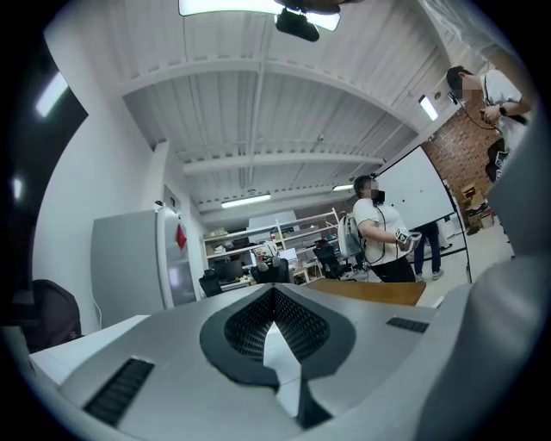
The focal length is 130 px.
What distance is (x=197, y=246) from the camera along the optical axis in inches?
101.10

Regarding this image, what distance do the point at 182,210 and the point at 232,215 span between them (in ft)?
6.77

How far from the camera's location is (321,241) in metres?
2.61

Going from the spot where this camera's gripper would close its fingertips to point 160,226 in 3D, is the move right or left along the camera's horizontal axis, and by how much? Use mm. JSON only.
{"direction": "left", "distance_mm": 620}

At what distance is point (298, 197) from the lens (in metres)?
4.37

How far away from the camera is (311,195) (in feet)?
14.73

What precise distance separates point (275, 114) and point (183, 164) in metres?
1.73

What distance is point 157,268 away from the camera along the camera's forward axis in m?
0.50

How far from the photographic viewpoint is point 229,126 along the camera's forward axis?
1.59 meters

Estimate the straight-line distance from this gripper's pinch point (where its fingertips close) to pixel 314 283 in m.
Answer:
1.25

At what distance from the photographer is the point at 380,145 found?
8.735 ft

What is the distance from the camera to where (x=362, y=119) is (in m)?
1.85

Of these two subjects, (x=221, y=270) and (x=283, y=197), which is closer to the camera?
(x=221, y=270)

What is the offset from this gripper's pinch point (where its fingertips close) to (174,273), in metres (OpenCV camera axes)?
(-0.562, 0.251, 0.478)

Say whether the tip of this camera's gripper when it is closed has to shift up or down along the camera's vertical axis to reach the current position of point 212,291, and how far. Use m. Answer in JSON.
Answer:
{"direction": "down", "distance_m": 1.165}

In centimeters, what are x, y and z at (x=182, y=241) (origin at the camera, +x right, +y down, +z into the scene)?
(-64.2, 15.9, 79.3)

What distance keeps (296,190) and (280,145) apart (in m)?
2.04

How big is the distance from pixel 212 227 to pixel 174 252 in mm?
3620

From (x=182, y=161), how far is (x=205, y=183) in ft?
2.65

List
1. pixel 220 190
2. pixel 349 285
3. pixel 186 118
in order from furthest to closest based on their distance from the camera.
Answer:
pixel 220 190
pixel 186 118
pixel 349 285

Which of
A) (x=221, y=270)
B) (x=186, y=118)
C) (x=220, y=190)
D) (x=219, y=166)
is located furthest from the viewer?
(x=220, y=190)

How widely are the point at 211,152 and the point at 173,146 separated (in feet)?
2.02

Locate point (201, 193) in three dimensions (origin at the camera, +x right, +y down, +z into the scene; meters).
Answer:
(-1.760, -0.629, 2.917)

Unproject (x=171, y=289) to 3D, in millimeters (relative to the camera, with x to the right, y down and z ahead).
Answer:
(-508, 354, 500)

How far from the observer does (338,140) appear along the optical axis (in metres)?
2.38

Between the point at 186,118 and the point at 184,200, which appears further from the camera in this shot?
the point at 184,200

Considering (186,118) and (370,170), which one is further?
(370,170)
